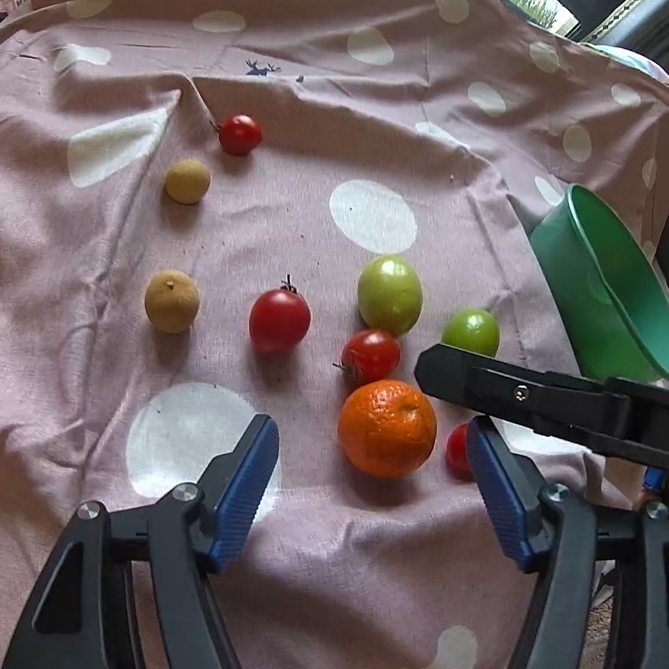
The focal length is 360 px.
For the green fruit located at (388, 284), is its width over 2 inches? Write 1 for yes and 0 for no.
0
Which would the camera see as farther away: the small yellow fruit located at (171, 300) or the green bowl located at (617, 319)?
green bowl
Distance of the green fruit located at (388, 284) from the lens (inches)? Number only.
7.0
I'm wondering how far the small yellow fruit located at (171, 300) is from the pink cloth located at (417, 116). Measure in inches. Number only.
13.7
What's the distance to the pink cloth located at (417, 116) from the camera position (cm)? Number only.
35.4
